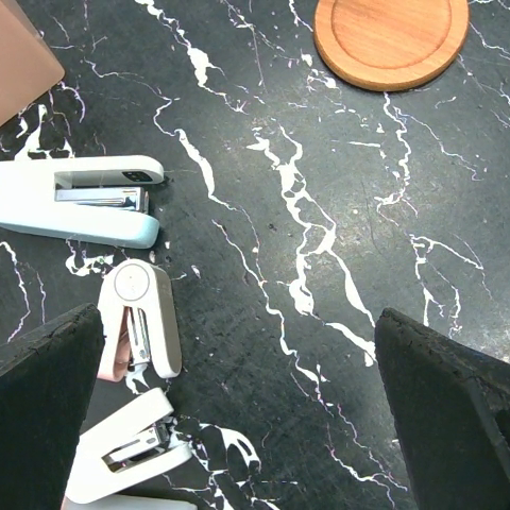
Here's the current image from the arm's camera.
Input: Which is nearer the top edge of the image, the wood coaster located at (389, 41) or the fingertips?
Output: the wood coaster located at (389, 41)
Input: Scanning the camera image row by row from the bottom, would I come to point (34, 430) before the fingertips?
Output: yes
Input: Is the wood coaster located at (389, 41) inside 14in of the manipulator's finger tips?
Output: yes
